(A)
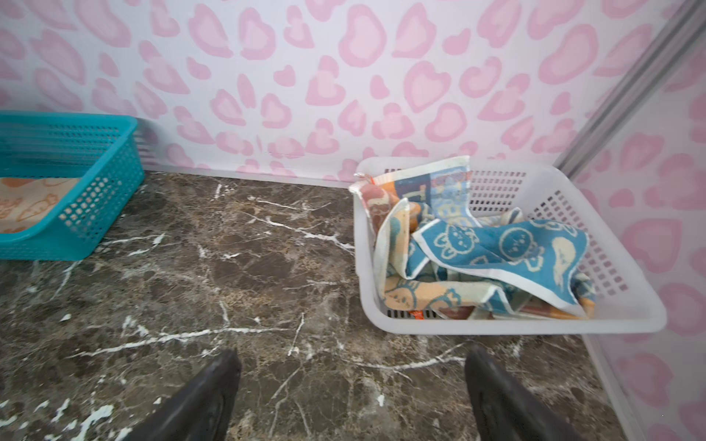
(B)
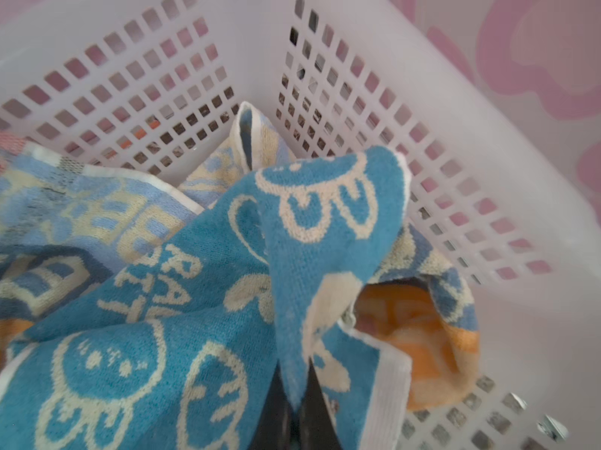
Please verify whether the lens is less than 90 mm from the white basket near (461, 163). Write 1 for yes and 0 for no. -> 0
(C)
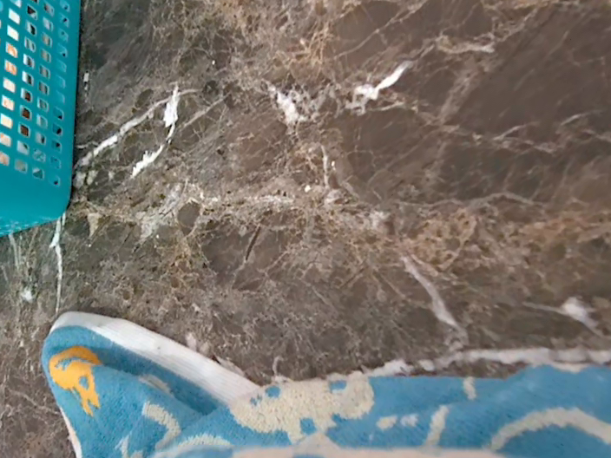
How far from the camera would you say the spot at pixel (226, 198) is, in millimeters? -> 301
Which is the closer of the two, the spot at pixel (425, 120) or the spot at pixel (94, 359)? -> spot at pixel (425, 120)
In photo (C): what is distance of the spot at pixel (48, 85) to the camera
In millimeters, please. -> 361
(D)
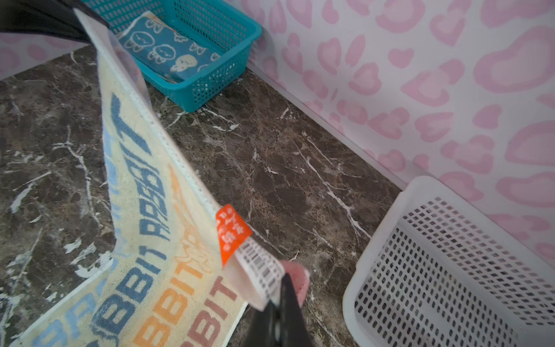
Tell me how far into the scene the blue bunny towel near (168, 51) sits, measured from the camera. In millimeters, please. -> 471
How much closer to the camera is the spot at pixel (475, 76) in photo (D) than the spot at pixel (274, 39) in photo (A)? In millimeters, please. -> 94
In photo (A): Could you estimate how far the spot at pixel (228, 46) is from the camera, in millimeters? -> 380
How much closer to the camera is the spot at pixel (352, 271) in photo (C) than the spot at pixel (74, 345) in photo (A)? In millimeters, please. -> 71
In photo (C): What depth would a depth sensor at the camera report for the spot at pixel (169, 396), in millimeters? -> 276
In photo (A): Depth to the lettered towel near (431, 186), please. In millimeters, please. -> 423
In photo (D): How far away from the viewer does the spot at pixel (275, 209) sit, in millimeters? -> 377
